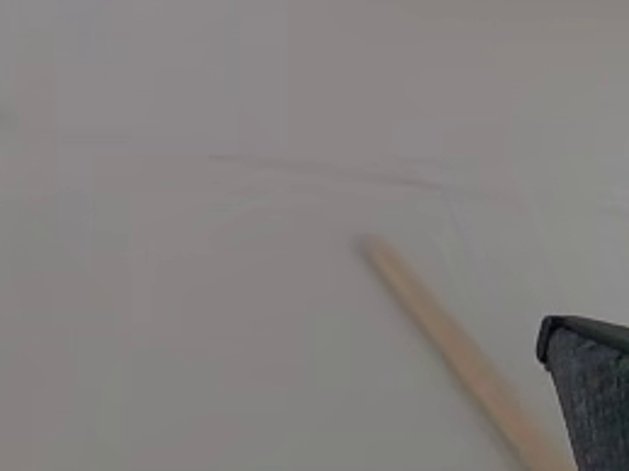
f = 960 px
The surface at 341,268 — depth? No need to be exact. 27 centimetres.
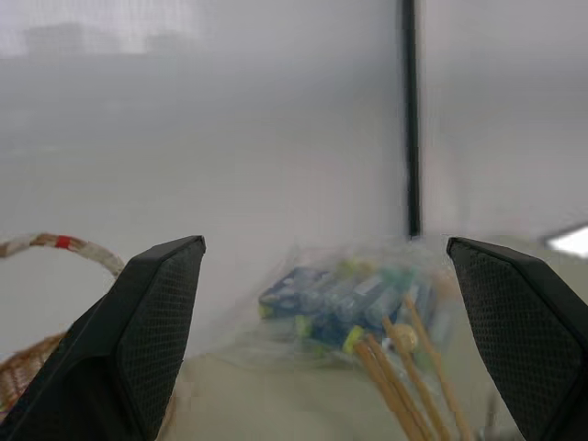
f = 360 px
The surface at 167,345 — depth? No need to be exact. 8 centimetres.
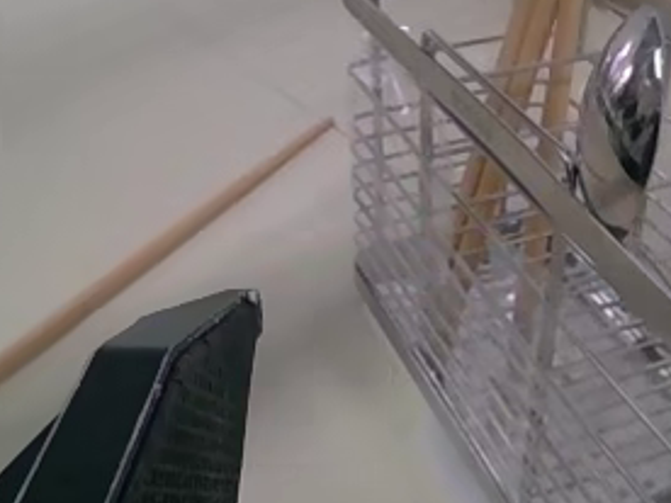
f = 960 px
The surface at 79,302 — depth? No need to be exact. 39 centimetres.
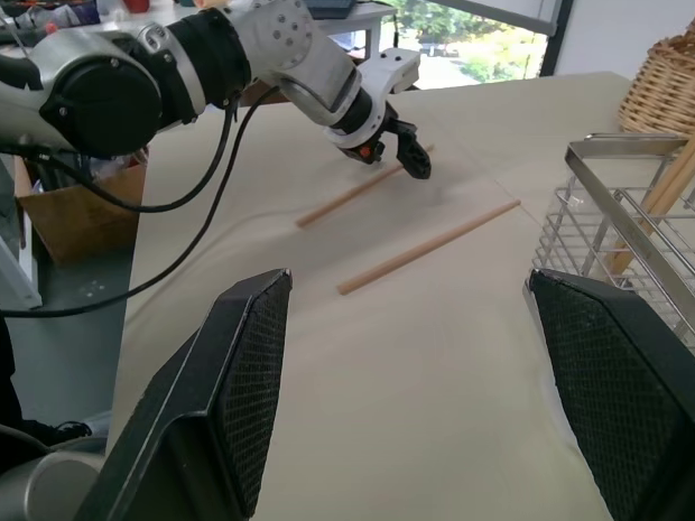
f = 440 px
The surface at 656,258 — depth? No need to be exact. 20 centimetres.
